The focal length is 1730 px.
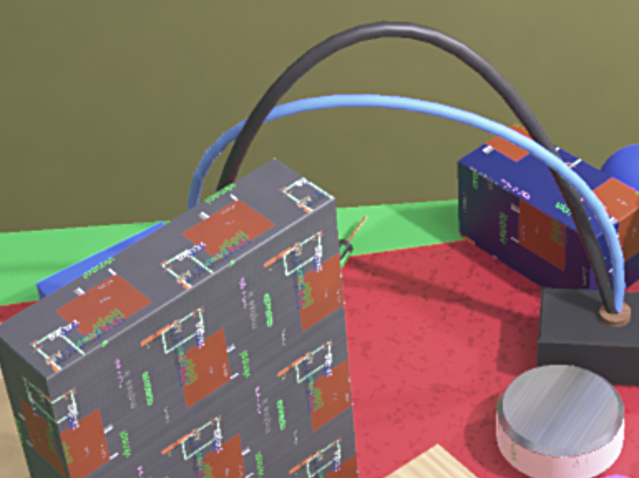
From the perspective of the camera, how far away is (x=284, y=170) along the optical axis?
994 mm

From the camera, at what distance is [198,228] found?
3.153 feet

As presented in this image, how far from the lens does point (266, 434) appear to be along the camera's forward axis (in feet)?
3.40

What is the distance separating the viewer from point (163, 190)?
1.72m

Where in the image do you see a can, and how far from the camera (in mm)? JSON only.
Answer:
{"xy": [560, 424], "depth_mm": 1164}

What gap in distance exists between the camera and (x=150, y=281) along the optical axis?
0.93 metres

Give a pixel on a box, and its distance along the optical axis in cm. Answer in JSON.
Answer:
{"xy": [190, 414], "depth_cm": 97.5}

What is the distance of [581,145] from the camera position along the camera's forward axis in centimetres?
170.0

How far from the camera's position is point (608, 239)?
3.905 feet

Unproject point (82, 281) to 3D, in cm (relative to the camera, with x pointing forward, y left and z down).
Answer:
(93.4, 12.9, 2.3)

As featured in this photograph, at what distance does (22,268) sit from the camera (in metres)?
1.38
